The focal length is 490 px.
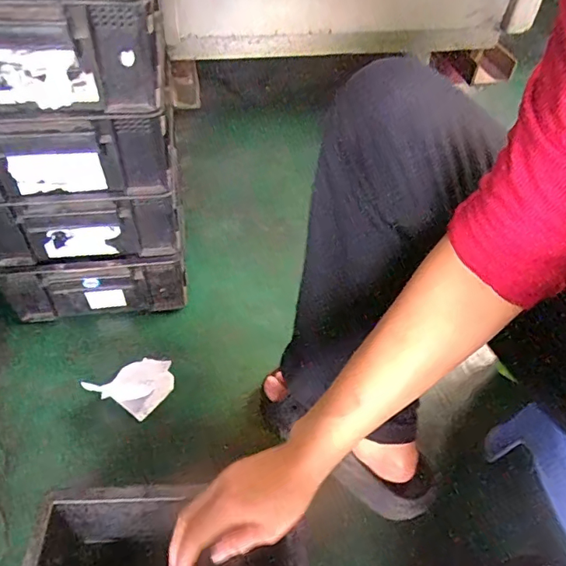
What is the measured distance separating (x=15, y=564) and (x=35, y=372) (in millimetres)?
243

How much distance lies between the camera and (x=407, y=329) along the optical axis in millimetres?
383

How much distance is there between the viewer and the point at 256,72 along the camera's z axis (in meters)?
0.99

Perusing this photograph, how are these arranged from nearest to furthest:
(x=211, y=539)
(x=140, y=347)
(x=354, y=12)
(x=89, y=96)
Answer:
(x=211, y=539) < (x=89, y=96) < (x=140, y=347) < (x=354, y=12)

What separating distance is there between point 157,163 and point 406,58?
0.69m

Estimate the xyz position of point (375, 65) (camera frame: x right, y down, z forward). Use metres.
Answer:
(0.195, -0.456, 1.028)

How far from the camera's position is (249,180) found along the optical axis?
3.582ft

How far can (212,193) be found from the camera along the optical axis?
3.429ft

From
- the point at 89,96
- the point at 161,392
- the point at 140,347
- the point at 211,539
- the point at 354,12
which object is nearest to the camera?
the point at 211,539

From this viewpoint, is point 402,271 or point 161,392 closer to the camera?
point 161,392

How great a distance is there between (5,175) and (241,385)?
1.625 feet

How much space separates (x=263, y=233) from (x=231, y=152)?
245 mm

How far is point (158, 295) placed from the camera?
0.74 m

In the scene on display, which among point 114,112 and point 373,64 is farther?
point 373,64

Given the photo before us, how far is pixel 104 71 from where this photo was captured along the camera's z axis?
47.1 cm

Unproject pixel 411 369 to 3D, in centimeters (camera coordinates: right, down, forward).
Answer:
(10.1, 6.8, 38.4)

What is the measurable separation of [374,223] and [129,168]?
75.5 centimetres

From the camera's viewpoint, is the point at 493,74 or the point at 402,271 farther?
the point at 402,271

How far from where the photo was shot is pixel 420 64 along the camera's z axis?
105.0 centimetres

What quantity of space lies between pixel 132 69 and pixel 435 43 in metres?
0.78

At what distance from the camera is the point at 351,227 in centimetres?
120.8

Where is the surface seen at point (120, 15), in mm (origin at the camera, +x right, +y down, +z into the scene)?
(-144, -236, 434)

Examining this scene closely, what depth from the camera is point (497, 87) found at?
1106mm
